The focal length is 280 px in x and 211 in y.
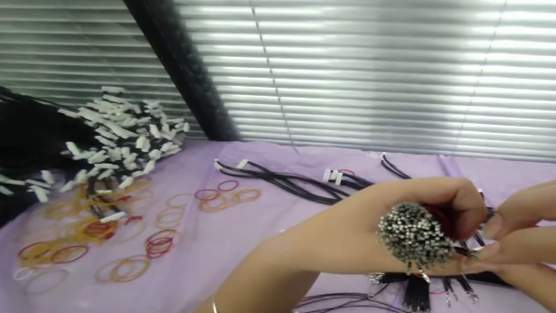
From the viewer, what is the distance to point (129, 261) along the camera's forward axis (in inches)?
17.32

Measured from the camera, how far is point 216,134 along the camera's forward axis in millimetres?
742

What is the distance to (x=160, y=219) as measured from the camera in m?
0.51

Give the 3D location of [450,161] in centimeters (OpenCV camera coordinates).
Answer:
(32.6, 0.4, 49.6)

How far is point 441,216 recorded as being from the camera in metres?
0.12

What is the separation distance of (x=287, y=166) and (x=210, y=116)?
25.0 cm

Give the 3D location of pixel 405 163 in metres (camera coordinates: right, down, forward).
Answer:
(0.247, 0.013, 0.530)

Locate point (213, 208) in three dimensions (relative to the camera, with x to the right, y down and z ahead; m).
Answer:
(-0.103, 0.118, 0.516)

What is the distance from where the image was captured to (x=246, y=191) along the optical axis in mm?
547

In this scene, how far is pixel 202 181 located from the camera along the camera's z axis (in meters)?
0.59

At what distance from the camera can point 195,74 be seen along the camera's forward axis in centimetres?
67.1

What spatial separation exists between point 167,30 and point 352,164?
1.361 ft

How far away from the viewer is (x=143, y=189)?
1.989 feet

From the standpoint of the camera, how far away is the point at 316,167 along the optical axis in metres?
0.56
